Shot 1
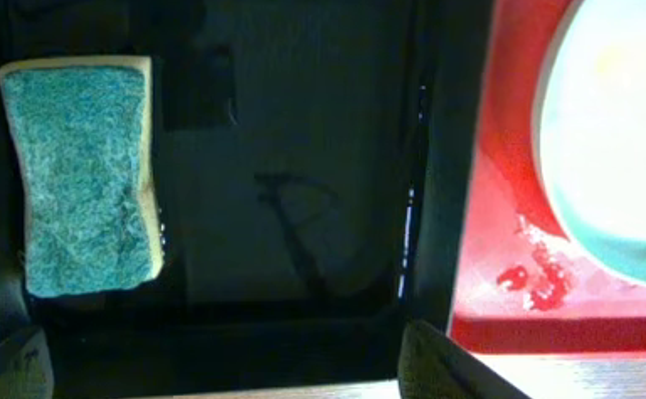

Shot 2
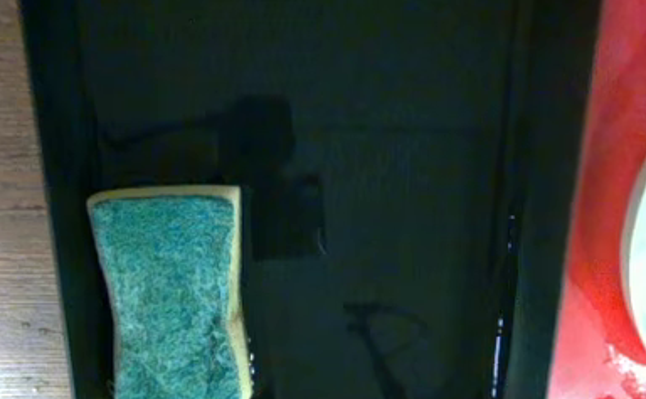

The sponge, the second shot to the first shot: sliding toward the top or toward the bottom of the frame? Toward the top.
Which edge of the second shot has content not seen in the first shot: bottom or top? Top.
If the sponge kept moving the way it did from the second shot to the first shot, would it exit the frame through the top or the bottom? The top.
